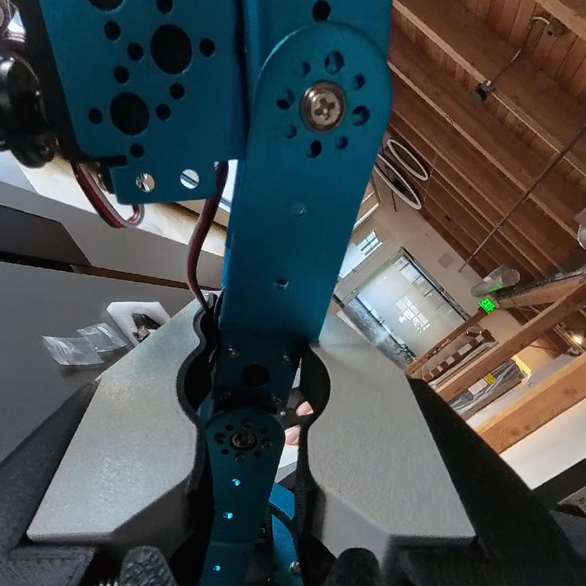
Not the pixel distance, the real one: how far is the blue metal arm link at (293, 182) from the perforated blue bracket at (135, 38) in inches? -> roughly 1.5 in
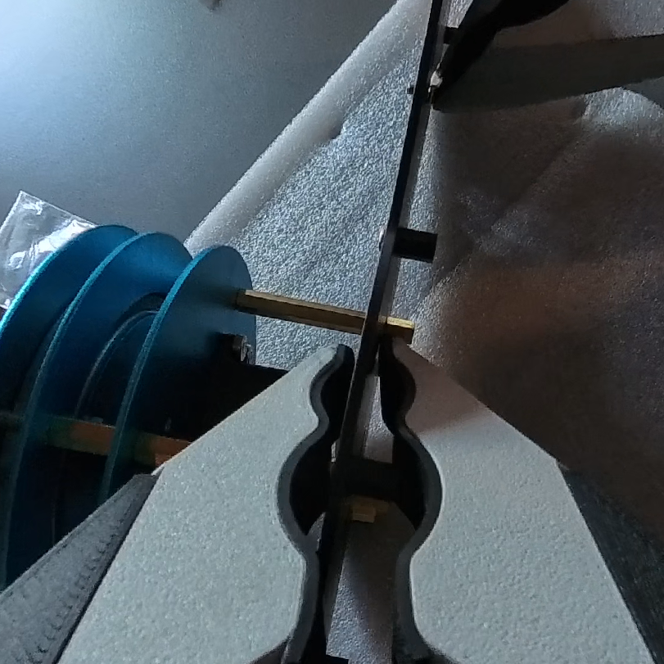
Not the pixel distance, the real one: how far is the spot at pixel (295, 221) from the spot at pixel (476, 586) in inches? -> roughly 9.4 in
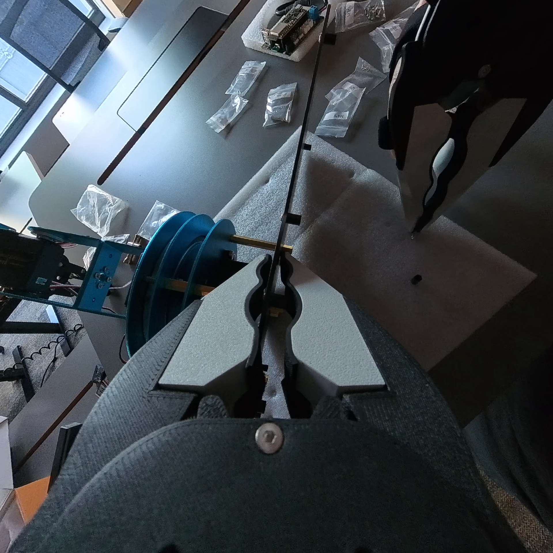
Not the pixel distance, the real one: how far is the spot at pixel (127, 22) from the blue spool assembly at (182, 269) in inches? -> roughly 80.4 in
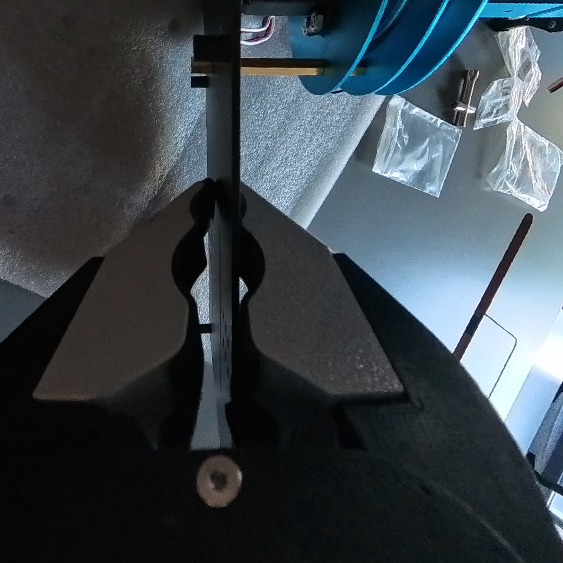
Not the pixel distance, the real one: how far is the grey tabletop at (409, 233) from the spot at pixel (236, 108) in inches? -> roughly 11.2 in
